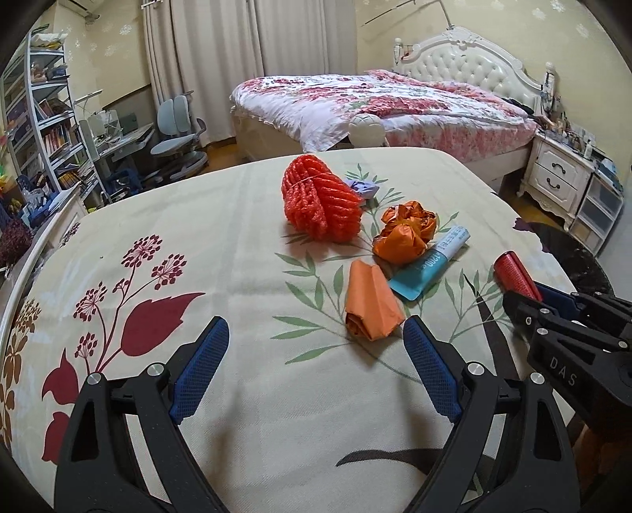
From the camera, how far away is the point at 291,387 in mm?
122

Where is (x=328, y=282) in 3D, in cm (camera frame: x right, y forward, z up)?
(0.8, 17.4, -2.0)

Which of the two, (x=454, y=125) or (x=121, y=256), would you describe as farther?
(x=454, y=125)

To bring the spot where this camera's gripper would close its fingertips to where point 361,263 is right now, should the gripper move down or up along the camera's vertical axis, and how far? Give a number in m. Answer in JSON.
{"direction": "up", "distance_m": 0.029}

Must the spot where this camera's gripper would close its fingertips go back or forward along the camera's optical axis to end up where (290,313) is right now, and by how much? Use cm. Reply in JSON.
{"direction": "forward", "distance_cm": 2.7}

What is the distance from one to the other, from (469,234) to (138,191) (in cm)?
206.5

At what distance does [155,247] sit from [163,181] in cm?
230.2

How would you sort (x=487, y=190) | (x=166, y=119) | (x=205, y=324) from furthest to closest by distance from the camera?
(x=166, y=119) → (x=487, y=190) → (x=205, y=324)

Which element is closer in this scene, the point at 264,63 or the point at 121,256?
the point at 121,256

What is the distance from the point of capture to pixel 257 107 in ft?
3.405

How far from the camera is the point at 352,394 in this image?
117 mm

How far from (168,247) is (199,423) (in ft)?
0.598

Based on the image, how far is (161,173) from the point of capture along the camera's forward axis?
2.018 metres

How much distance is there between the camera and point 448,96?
107.6 cm

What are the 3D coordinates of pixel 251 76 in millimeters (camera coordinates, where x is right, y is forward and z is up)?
(-744, 2135, 2015)

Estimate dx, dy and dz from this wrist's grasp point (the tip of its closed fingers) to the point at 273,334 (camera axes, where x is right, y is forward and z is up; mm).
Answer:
(-27, 17, -15)

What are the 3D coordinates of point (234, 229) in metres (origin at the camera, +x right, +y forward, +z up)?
(-0.082, 0.232, 0.026)

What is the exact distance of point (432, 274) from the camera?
0.531ft

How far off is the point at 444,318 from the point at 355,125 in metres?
0.519

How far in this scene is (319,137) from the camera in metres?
0.589

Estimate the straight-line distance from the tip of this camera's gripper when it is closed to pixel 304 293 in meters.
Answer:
0.040

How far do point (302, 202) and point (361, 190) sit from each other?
0.259ft

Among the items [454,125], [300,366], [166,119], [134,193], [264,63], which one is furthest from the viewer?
[264,63]

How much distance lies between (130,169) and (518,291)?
2.209 meters

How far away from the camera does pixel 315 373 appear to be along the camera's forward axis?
5.00 inches

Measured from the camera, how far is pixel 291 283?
0.575 ft

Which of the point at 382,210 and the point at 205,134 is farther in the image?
the point at 205,134
